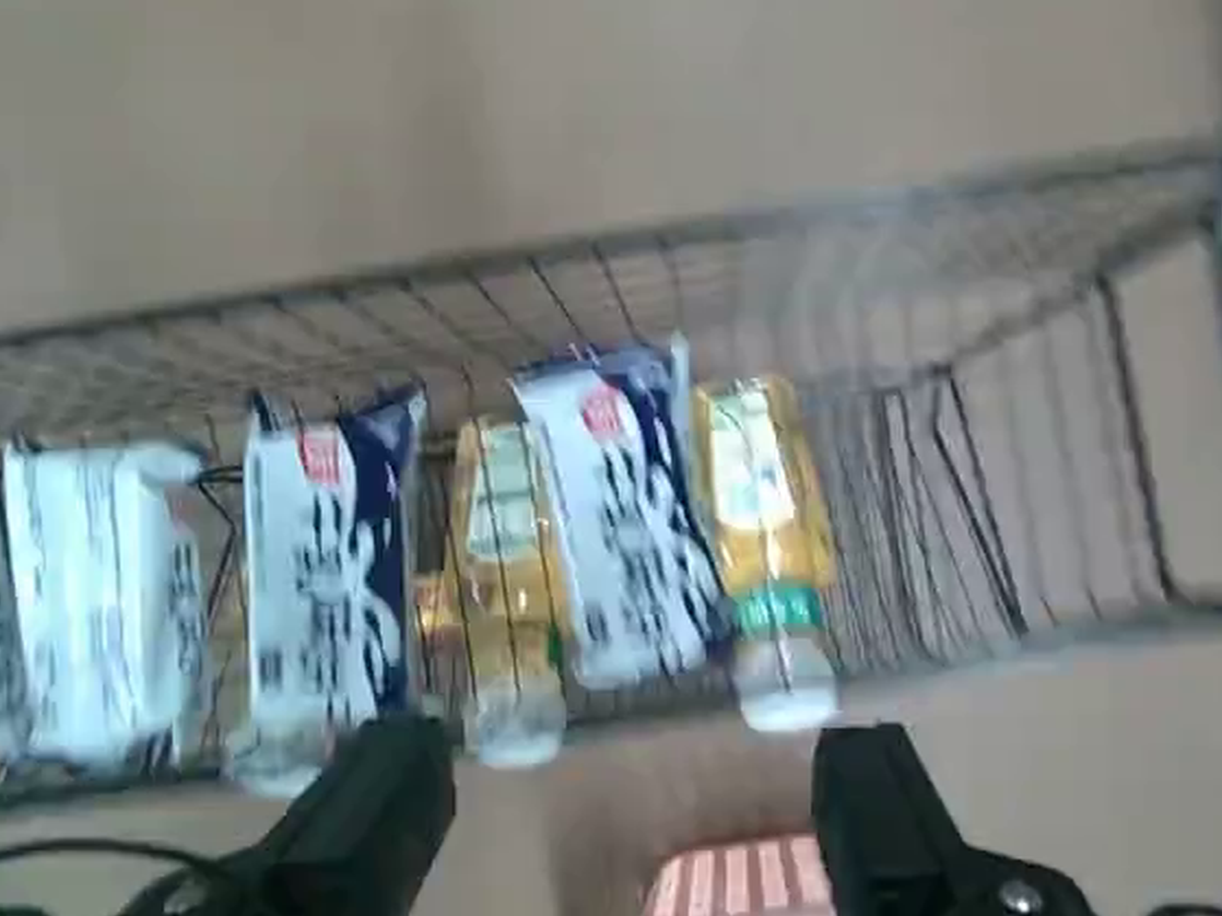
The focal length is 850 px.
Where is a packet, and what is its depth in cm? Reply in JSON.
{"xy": [331, 630], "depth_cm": 22.3}
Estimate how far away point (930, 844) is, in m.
0.101
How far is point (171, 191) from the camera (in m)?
0.601
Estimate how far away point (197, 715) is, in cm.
23.4
